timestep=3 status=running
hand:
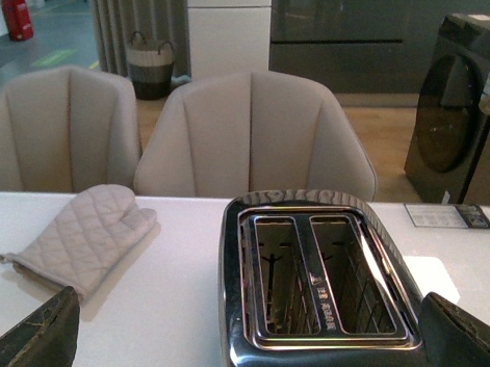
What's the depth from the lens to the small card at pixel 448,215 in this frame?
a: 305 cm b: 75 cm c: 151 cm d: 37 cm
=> b: 75 cm
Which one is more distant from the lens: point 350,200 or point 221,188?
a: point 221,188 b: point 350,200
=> a: point 221,188
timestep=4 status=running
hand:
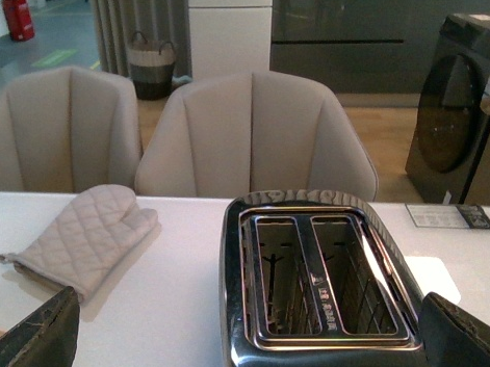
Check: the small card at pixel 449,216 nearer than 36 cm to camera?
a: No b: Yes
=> a: No
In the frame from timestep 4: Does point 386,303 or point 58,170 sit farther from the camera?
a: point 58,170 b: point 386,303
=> a: point 58,170
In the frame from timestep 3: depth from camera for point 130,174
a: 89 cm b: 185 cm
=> a: 89 cm
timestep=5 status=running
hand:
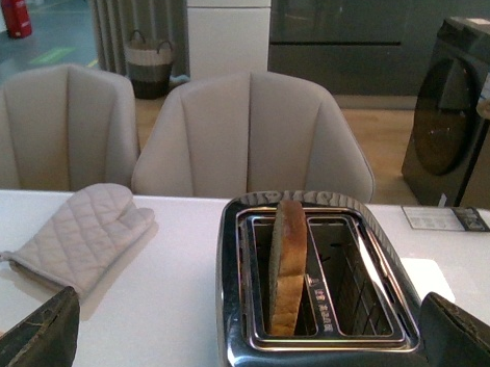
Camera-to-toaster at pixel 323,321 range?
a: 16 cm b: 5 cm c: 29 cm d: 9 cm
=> c: 29 cm
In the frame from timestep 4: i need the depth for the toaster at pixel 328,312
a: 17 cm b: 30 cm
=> b: 30 cm
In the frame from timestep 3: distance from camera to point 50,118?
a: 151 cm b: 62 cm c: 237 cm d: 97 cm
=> d: 97 cm
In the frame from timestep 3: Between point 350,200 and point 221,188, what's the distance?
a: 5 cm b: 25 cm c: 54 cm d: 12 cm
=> c: 54 cm
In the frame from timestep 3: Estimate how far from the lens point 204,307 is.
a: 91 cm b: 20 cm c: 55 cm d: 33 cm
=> c: 55 cm
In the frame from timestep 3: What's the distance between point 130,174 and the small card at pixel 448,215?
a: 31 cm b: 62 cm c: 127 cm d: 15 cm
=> b: 62 cm
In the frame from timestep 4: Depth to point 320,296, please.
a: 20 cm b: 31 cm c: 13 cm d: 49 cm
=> b: 31 cm
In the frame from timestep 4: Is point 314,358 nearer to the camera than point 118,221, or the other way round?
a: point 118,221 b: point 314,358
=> b: point 314,358
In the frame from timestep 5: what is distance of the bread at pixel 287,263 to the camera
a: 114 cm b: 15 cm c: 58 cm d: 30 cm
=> d: 30 cm
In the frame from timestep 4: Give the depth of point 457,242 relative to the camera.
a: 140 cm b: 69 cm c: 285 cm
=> b: 69 cm
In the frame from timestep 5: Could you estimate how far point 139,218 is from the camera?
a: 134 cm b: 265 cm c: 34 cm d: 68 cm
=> d: 68 cm
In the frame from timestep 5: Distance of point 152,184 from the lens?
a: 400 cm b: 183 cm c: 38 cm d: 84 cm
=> d: 84 cm
